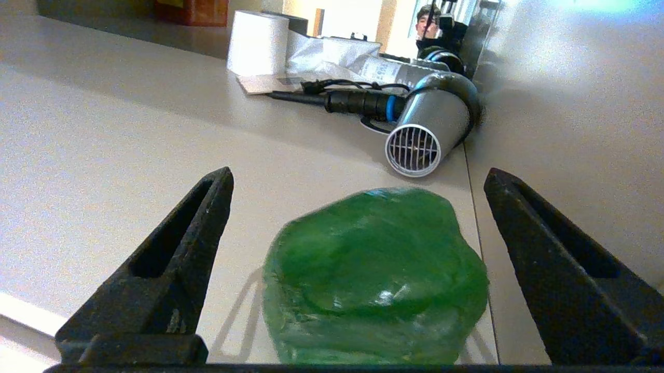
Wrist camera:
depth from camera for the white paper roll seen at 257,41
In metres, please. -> 0.521
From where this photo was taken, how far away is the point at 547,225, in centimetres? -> 9.3
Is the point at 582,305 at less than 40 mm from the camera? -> No
